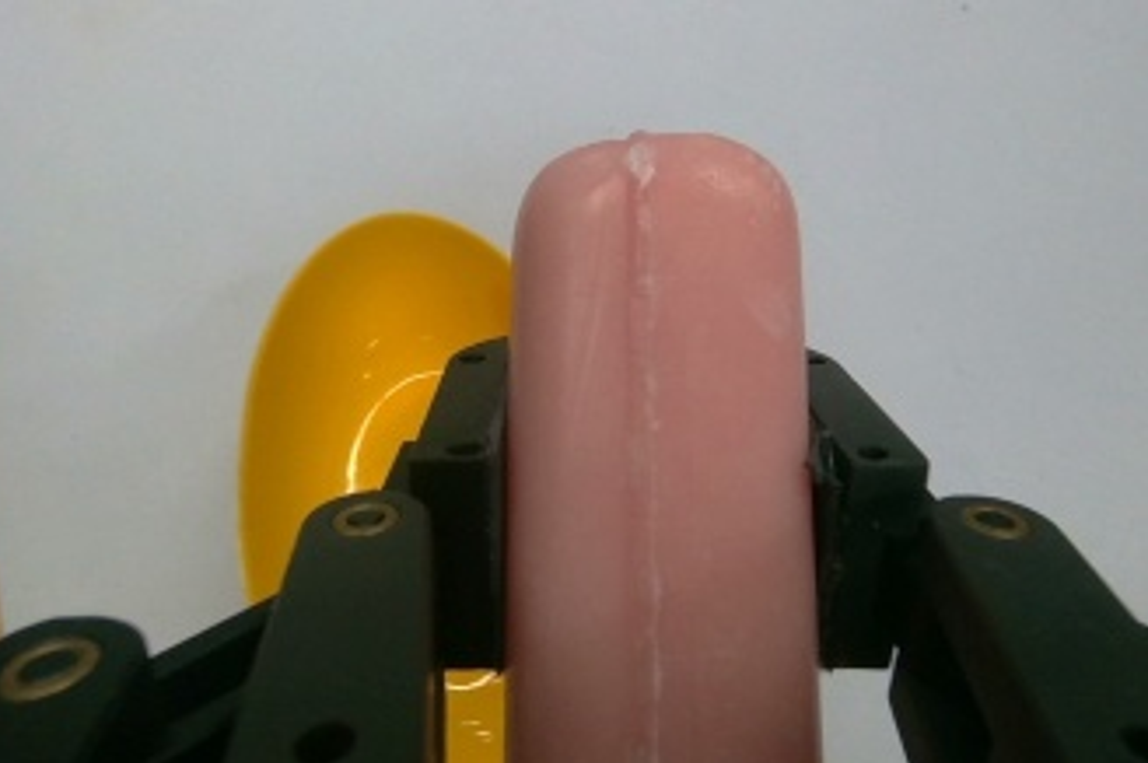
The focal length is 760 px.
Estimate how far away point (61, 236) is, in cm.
22.0
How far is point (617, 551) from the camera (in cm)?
7.8
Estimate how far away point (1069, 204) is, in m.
0.255
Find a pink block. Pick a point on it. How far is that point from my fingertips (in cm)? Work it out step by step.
Where the fingertips would meet: at (621, 387), depth ≈ 10.8 cm
Pink block: at (663, 544), depth ≈ 7.8 cm
Ahead = object depth - fingertip depth = 7.8 - 10.8 = -3.0 cm
Right of the fingertips ≈ 0.3 cm
Down from the fingertips ≈ 1.7 cm
Distance = √(ahead² + right² + down²) = √((-3.0)² + 0.3² + 1.7²) = 3.5 cm
